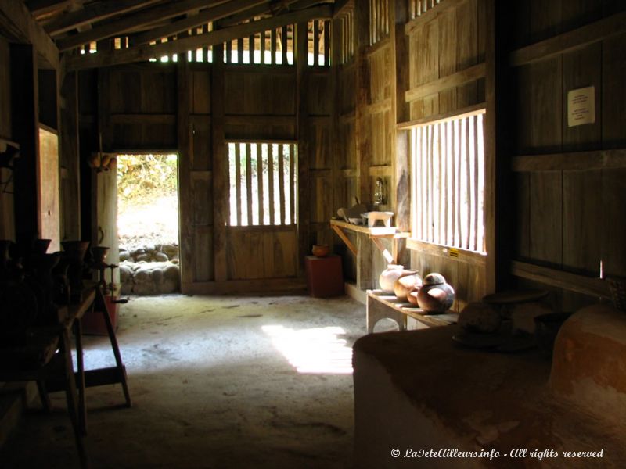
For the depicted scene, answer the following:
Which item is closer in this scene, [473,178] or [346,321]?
[473,178]

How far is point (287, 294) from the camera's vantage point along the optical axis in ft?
31.3

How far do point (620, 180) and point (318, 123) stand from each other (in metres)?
6.53

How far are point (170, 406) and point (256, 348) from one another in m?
1.77

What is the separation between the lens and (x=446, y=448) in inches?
92.9

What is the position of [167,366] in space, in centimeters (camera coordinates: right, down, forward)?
(-142, 129, 586)

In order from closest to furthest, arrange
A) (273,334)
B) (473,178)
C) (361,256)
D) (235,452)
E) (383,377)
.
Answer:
(383,377) < (235,452) < (473,178) < (273,334) < (361,256)

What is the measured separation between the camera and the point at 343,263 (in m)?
9.84

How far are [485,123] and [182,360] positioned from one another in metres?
3.67

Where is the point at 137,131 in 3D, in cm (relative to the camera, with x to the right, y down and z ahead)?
(-271, -159, 927)

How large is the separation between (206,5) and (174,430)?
17.1 ft

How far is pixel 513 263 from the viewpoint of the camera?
490cm

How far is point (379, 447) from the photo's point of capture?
3.00 metres

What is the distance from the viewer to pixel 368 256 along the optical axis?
8297mm

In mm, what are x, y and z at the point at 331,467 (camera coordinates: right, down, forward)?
(114, 1447, 3734)

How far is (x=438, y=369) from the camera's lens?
3008mm

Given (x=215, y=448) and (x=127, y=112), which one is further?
(x=127, y=112)

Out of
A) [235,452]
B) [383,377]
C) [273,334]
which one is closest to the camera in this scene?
[383,377]

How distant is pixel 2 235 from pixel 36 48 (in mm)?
1781

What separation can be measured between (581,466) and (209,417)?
3.14 meters

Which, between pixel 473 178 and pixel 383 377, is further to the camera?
pixel 473 178

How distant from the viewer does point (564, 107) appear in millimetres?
4312

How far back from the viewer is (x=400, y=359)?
10.4ft
